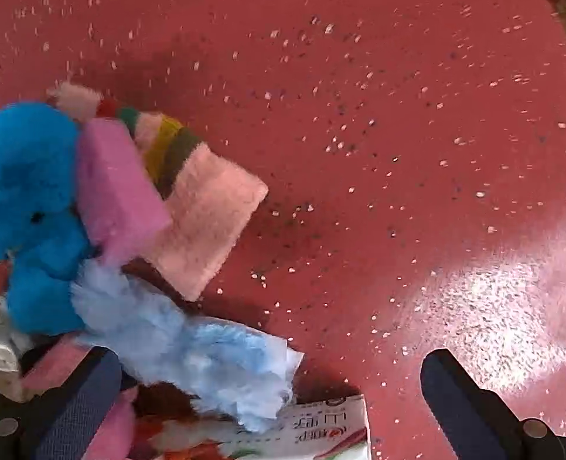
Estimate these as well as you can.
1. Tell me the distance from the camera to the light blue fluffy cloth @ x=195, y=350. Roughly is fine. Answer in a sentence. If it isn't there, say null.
The distance from the camera to the light blue fluffy cloth @ x=195, y=350 is 17 centimetres.
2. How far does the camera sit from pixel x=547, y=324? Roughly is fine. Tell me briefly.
The camera is separated from pixel x=547, y=324 by 17 centimetres.
